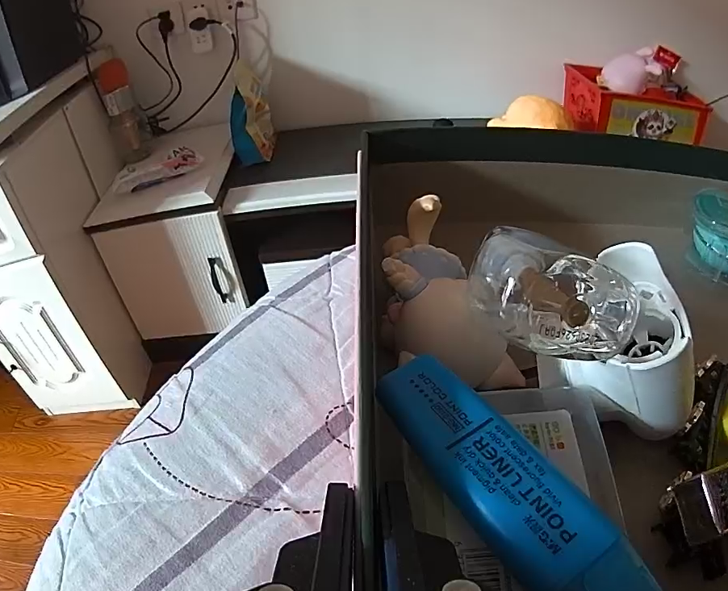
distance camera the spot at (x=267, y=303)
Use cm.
22.5

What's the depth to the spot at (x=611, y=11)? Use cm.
96.7

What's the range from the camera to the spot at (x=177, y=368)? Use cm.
114.0

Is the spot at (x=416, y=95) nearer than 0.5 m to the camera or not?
no

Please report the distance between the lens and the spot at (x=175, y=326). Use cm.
108.6

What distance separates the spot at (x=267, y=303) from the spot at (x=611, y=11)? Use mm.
1218

